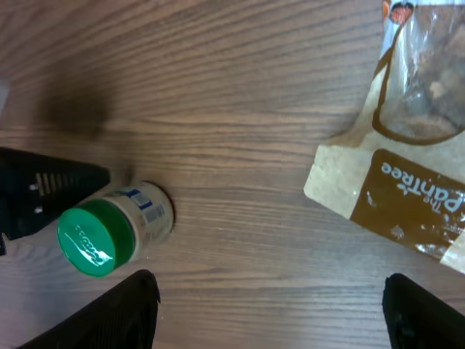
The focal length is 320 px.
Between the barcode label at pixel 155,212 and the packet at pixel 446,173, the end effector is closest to the packet.
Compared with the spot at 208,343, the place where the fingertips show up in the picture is higher.
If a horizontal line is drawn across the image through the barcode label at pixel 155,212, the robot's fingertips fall below it.
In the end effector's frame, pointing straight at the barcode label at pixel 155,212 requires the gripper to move down.
